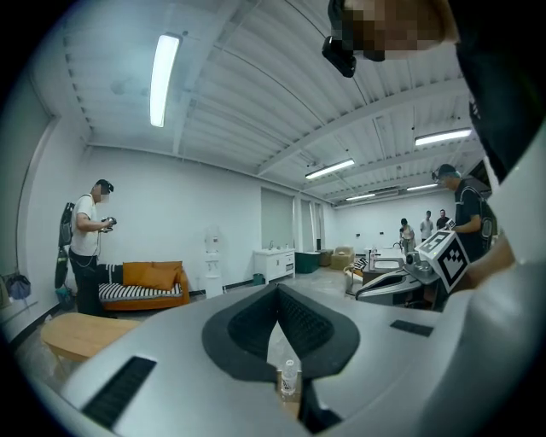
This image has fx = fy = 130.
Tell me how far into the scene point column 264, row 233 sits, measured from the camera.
The distance from the camera to point column 264, row 233 is 3.56 m.

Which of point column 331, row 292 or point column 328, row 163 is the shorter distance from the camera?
Of point column 331, row 292 and point column 328, row 163, the one in front from the camera's view is point column 331, row 292.

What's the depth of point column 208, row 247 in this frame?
The camera depth at point column 208, row 247 is 2.24 m.

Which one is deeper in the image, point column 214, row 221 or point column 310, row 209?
Between point column 214, row 221 and point column 310, row 209, the one that lies farther from the camera is point column 310, row 209.

